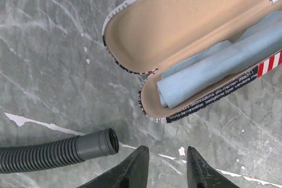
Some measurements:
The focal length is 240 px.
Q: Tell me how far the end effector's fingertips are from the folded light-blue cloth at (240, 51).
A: The gap is 9.4 cm.
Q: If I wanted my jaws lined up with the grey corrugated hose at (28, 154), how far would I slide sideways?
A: Roughly 12.8 cm to the left.
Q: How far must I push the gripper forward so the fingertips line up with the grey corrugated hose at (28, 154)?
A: Roughly 2.9 cm ahead of the tips.
